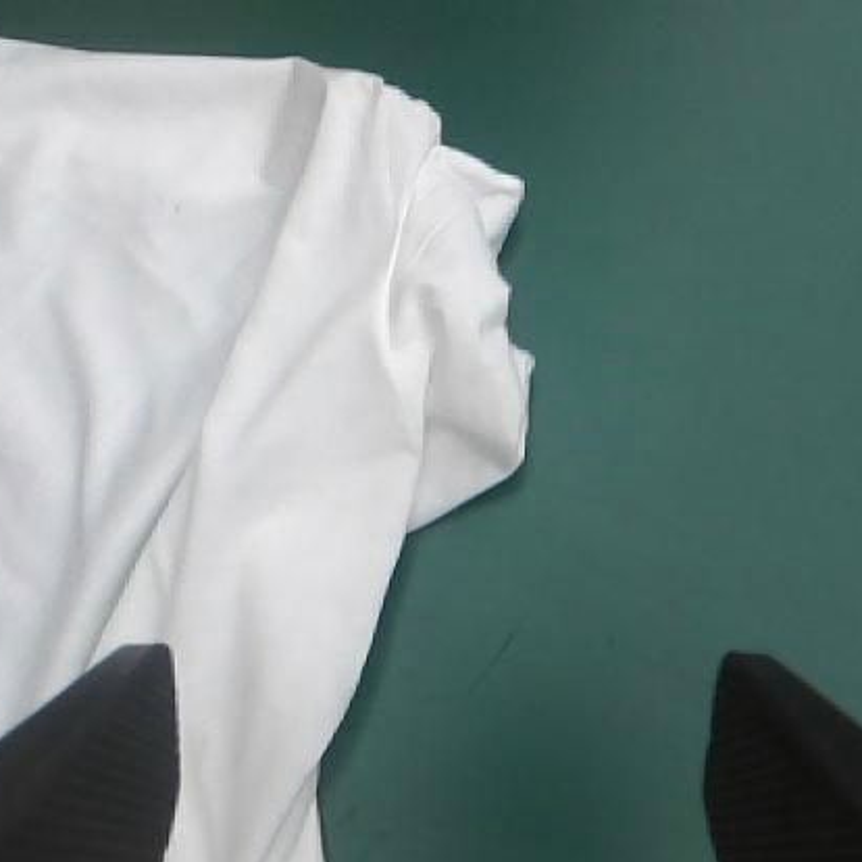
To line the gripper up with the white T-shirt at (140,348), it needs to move 119 millimeters to the left.
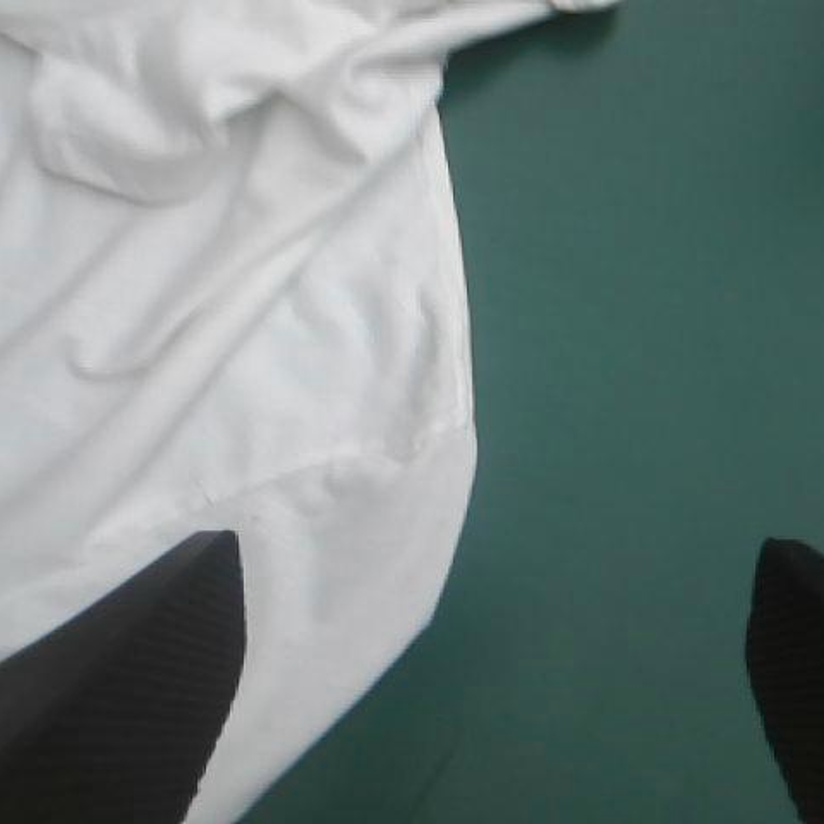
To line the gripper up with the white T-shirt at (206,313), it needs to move 120 millimeters to the left.
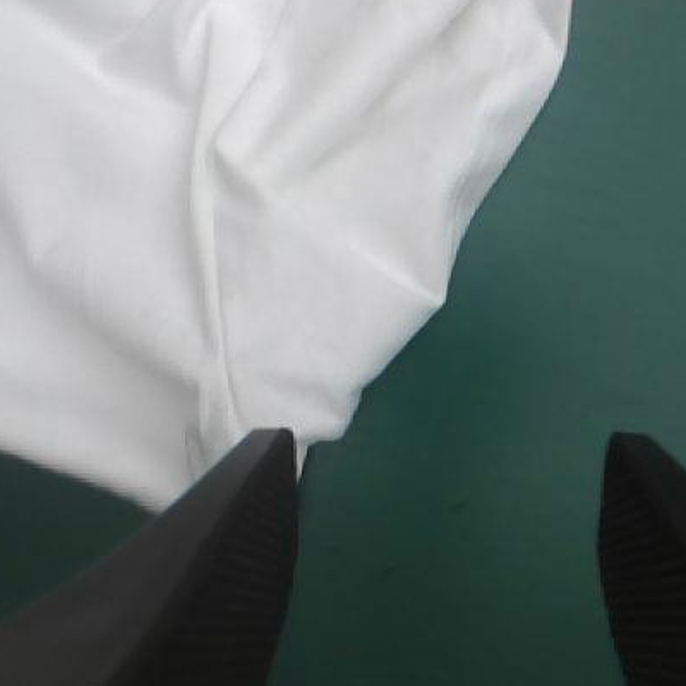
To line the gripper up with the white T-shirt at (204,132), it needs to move 78 millimeters to the left.
